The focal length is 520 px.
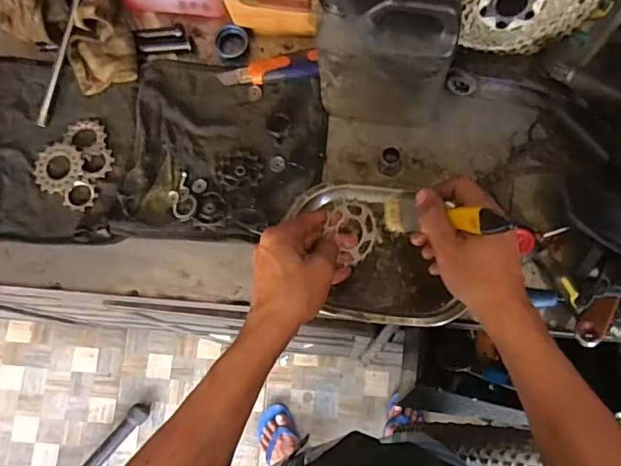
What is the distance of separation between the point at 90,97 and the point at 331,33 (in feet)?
1.05

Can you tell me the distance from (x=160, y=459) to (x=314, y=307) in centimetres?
17.2

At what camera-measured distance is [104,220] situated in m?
0.61

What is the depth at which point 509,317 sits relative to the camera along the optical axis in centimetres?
41.0

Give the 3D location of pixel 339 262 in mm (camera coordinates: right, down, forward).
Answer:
(31, 33, 524)

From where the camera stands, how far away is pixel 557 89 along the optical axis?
0.59 meters

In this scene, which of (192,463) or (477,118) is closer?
(192,463)

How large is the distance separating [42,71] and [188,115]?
0.619 ft

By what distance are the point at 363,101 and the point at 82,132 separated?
33.2 cm

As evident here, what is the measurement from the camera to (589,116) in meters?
0.57

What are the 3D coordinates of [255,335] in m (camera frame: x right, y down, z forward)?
(-0.044, 0.087, 0.428)

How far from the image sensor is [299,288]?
1.460ft

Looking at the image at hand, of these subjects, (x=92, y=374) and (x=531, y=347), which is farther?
(x=92, y=374)

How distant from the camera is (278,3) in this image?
543 millimetres

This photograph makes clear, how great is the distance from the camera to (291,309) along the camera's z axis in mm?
439

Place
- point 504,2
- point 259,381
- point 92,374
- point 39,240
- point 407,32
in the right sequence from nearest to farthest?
point 259,381
point 407,32
point 504,2
point 39,240
point 92,374

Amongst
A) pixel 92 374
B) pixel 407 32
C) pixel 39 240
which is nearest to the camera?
pixel 407 32

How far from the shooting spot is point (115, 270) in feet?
1.99

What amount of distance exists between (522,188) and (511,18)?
0.18 m

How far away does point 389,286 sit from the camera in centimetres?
57.8

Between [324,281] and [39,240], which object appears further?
[39,240]

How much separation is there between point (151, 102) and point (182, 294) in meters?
0.23

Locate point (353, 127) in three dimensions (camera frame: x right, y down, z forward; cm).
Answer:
(5.3, -12.1, 63.8)
